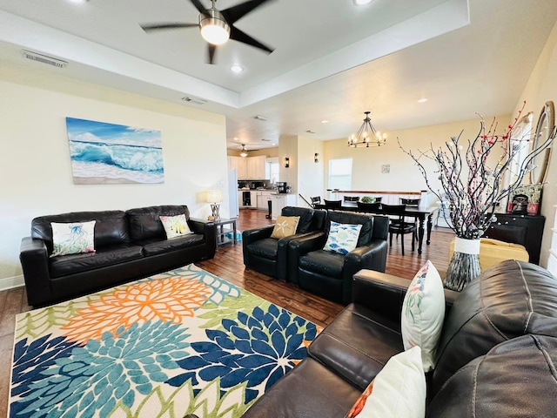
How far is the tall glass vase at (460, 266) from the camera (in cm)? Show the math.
Edge pixels: (470, 239), (459, 291)
True span ≈ 31.3 cm
Apparent span = √((470 − 459)² + (291 − 239)²) = 53 px
Focal length ≈ 230 px
Depth = focal length × true span ÷ apparent span = 230 × 31.3 ÷ 53 = 135.8 cm
